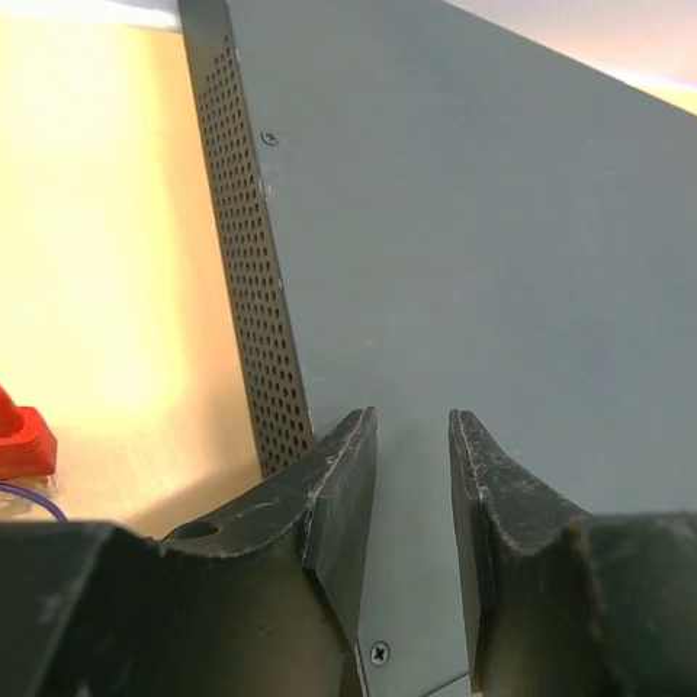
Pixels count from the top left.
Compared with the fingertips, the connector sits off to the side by 8 centimeters to the left.
